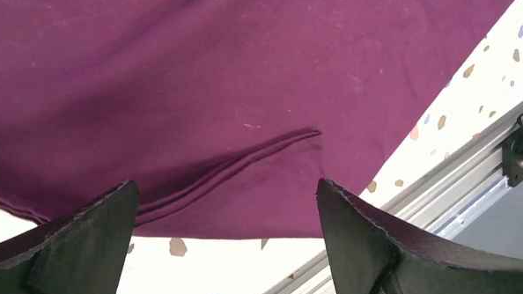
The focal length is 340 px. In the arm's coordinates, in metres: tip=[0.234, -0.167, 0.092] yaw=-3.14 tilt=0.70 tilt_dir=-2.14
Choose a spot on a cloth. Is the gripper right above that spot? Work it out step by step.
Cloth: pixel (222, 62)
Going straight down, the gripper lands at: (179, 135)
Gap right in the picture ≈ 0.029 m
Gap up in the picture ≈ 0.045 m
Picture right, in the arm's axes = (cos(yaw), sin(yaw)) = (cos(-3.14), sin(-3.14)) = (-1.000, -0.002)
Picture up, in the arm's axes = (-sin(yaw), cos(yaw)) = (0.002, -1.000)
Move = gap right × picture right + gap up × picture up = 0.029 × (-1.000, -0.002) + 0.045 × (0.002, -1.000) = (-0.029, -0.045) m
New position = tip + move = (0.234, -0.167) + (-0.029, -0.045) = (0.205, -0.212) m
Length of the move = √((-0.029)² + (-0.045)²) = 0.054 m
Lined up (within 0.02 m)? 0.054 ≥ 0.02, so no
